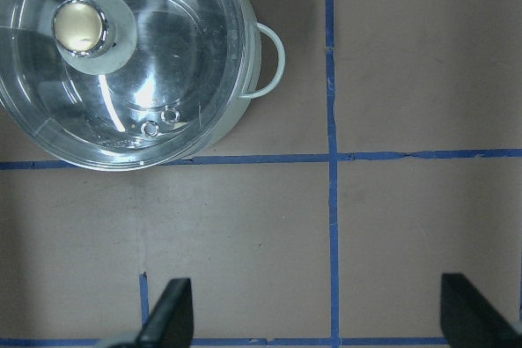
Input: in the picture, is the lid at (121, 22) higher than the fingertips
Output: yes
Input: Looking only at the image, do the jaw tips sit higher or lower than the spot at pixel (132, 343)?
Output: higher
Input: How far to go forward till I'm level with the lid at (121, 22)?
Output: 18.4 centimetres
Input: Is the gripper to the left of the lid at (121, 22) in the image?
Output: no
